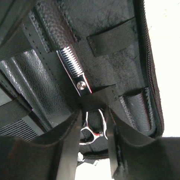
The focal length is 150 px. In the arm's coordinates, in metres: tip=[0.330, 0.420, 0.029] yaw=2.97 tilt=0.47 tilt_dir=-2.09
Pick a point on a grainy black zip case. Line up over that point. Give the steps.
Grainy black zip case: pixel (117, 22)
Going straight down, the gripper lands at: (93, 110)
Gap right in the picture ≈ 0.020 m
Gap up in the picture ≈ 0.081 m
Picture right, in the arm's axes = (cos(yaw), sin(yaw)) = (cos(2.97), sin(2.97)) = (-0.985, 0.171)
Picture up, in the arm's axes = (-sin(yaw), cos(yaw)) = (-0.171, -0.985)
Move = gap right * picture right + gap up * picture up = 0.020 * (-0.985, 0.171) + 0.081 * (-0.171, -0.985) = (-0.034, -0.076) m
Target = tip + move = (0.330, 0.420) + (-0.034, -0.076) = (0.296, 0.344) m
Distance to move = sqrt((-0.034)^2 + (-0.076)^2) = 0.083 m
Lined up before the move (within 0.02 m)? 0.083 >= 0.02, so no
